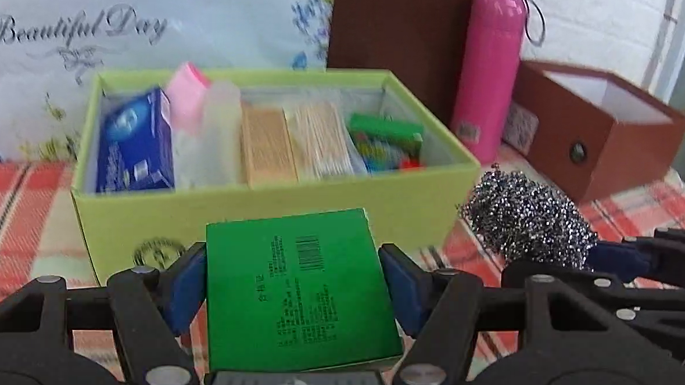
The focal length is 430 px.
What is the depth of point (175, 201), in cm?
23.5
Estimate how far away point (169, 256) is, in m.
0.259
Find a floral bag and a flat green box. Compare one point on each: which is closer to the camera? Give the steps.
Floral bag: at (97, 15), depth: about 33.7 cm
Flat green box: at (301, 288), depth: about 12.8 cm
Comparison: 12.8 < 33.7
Answer: flat green box
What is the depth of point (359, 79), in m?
0.410
